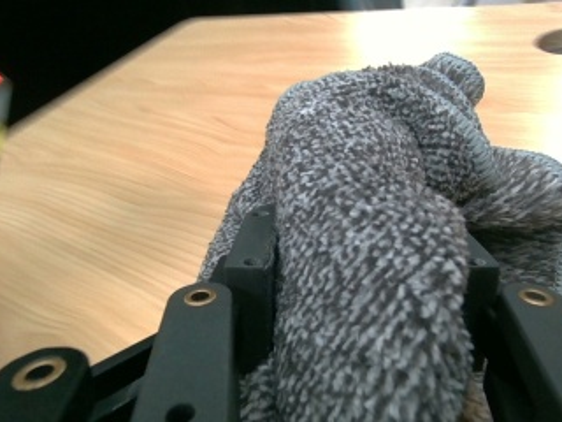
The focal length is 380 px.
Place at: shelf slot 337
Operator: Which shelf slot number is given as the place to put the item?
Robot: Slot 337
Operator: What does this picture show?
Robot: A black gripper has a speckled grey cloth between its fingers, over a light wooden table.
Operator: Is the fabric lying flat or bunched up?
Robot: It is bunched up between the gripper's fingers.
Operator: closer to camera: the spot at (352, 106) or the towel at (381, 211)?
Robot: towel at (381, 211)
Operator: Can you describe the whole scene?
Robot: A fuzzy, speckled grey cloth fills the middle of the view, with black gripper parts on either side of it. Behind it is a pale wood-grain tabletop with bright reflections near the far edge. The area beyond the table at the upper left is dark.
